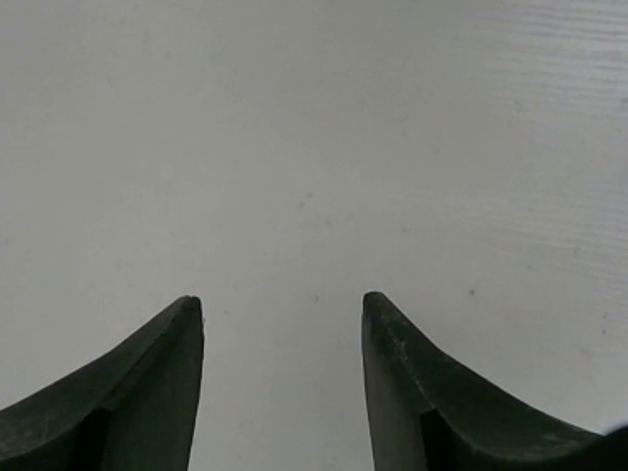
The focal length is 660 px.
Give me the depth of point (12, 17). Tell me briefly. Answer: From the lens, point (12, 17) is about 43.3 centimetres away.
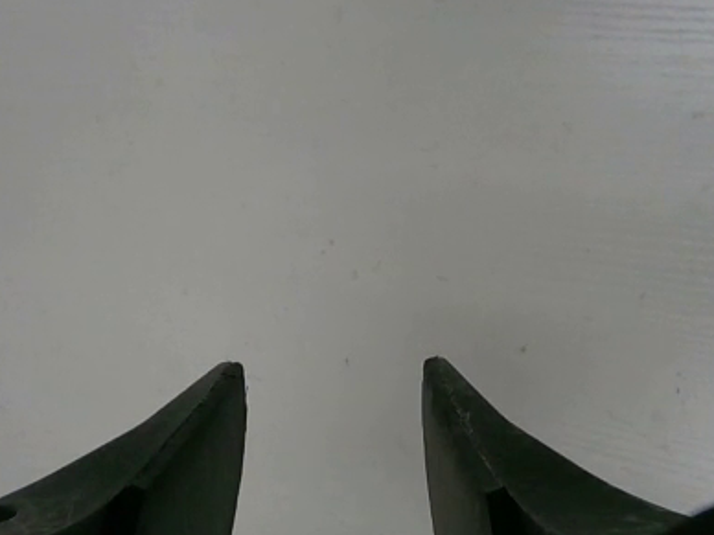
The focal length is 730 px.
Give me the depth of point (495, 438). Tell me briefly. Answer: From the lens, point (495, 438) is about 10.1 centimetres away.
